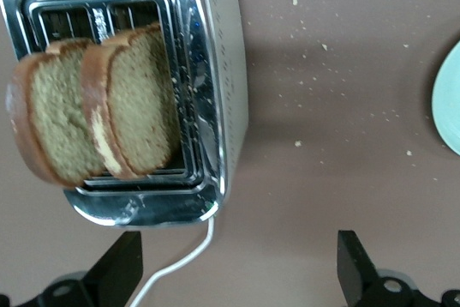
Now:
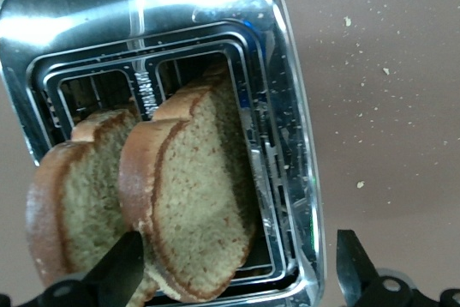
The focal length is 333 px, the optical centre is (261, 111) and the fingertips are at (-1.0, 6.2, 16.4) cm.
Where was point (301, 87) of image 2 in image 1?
[212, 32]
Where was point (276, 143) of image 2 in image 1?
[188, 71]
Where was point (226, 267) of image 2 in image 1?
[151, 160]
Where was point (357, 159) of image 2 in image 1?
[296, 121]
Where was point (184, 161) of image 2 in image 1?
[124, 73]
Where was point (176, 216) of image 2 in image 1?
[119, 108]
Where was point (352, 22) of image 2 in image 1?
[298, 2]
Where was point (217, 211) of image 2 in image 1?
[146, 119]
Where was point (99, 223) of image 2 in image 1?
[57, 109]
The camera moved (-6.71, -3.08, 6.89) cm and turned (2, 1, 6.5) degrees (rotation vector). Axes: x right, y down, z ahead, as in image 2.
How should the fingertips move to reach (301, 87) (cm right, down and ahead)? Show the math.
Same point in image 1: (212, 32)
Lens distortion: small
Corrected for the turn = (212, 32) rotated by (-2, -1, -6.5) degrees = (198, 50)
Shift in x = 198 - 301 = -103 px
Pixels from centre = 198 - 261 = -63 px
Depth = (focal length * move right - pixels from centre * move ahead) / shift = (333 * (-6.71) - (-63) * 6.89) / (-103) = (-2234.43 - (-434.07)) / (-103) = -1800.36 / (-103) = 17.5 cm
Right of the camera = (x - centre x) * depth / focal length = (301 - 261) * 17.5 / 333 = 2.1 cm
Down from the camera = (y - centre y) * depth / focal length = (87 - 111) * 17.5 / 333 = -1.3 cm
Offset = (right, down, depth) - fingertips = (2.1, -1.3, 17.5) - (-1.0, 6.2, 16.4) = (3.1, -7.5, 1.1) cm
Between the fingers? no
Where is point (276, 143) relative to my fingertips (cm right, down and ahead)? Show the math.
Same point in image 1: (188, 71)
Lens distortion: small
Corrected for the turn = (188, 71) rotated by (-2, -1, -6.5) degrees = (179, 91)
Shift in x = 179 - 276 = -97 px
Pixels from centre = 179 - 261 = -82 px
Depth = (focal length * move right - pixels from centre * move ahead) / shift = (333 * (-6.71) - (-82) * 6.89) / (-97) = (-2234.43 - (-564.98)) / (-97) = -1669.45 / (-97) = 17.2 cm
Right of the camera = (x - centre x) * depth / focal length = (276 - 261) * 17.2 / 333 = 0.8 cm
Down from the camera = (y - centre y) * depth / focal length = (143 - 111) * 17.2 / 333 = 1.7 cm
Offset = (right, down, depth) - fingertips = (0.8, 1.7, 17.2) - (-1.0, 6.2, 16.4) = (1.8, -4.5, 0.8) cm
Between the fingers? no
